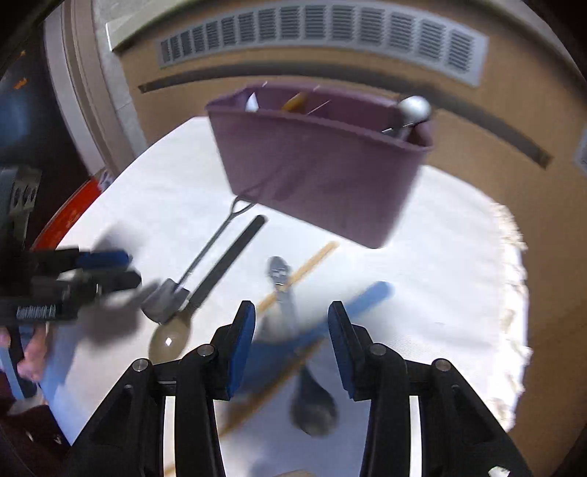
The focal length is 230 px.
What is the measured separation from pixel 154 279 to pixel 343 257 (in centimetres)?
17.2

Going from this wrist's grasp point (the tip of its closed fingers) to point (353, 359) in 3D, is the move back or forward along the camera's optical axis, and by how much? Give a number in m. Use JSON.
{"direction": "back", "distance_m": 0.056}

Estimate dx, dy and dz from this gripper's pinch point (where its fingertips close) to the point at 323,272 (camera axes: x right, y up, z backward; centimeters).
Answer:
(2.4, 1.7, -5.0)

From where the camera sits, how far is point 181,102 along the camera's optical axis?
15.34 inches

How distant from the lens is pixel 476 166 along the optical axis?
223mm

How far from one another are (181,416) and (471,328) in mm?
202

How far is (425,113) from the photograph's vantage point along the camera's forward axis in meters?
0.123

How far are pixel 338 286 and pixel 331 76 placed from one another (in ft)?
0.929

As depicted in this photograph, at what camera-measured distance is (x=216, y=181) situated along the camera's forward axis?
0.844ft

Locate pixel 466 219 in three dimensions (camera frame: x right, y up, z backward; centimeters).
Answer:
(20.4, 3.5, -20.6)

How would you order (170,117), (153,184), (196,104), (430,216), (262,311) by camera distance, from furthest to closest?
1. (170,117)
2. (196,104)
3. (153,184)
4. (430,216)
5. (262,311)

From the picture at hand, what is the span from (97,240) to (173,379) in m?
0.265

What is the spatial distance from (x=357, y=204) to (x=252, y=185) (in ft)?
0.332

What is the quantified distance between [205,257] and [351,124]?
180 mm

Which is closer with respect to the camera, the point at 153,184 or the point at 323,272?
the point at 323,272

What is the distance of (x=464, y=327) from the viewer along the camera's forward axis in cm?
13.7

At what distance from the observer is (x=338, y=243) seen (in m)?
0.195

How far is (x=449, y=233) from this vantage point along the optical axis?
195mm

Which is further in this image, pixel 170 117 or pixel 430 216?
pixel 170 117

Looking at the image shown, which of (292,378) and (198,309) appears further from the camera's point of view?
(198,309)

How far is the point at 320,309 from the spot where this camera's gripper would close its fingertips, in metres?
0.038

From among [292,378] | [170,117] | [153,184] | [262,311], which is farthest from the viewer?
[170,117]

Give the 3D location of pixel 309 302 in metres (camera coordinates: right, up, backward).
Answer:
(0.013, -0.040, -0.164)

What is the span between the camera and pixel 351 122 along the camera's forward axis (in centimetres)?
17.7

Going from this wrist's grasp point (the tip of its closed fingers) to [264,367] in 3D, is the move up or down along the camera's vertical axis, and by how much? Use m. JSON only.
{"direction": "down", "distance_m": 0.044}

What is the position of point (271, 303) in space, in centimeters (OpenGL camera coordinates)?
(-1.5, -4.1, -16.5)

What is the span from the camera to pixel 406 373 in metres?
0.060
